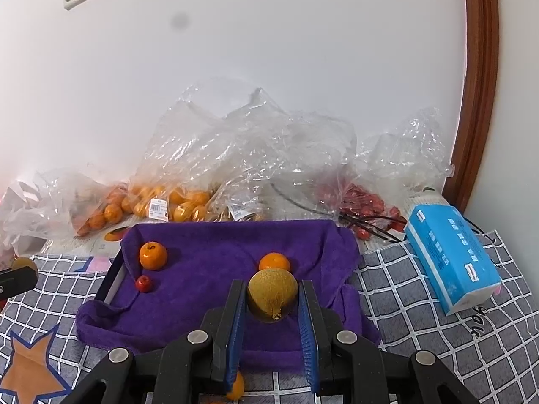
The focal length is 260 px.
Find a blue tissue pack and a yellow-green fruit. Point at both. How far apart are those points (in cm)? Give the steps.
Blue tissue pack: at (463, 274), depth ≈ 24.5 cm
Yellow-green fruit: at (272, 287), depth ≈ 10.8 cm
Offset in the image plane ≈ 23.0 cm
Depth offset = 24.5 − 10.8 = 13.7 cm
Distance = √(offset in the image plane² + depth offset²) = √(23.0² + 13.7²) = 26.8 cm
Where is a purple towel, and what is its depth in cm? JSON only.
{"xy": [209, 255], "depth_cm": 38.3}
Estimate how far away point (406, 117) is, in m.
0.446
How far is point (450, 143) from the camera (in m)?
0.475
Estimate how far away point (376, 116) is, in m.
0.448
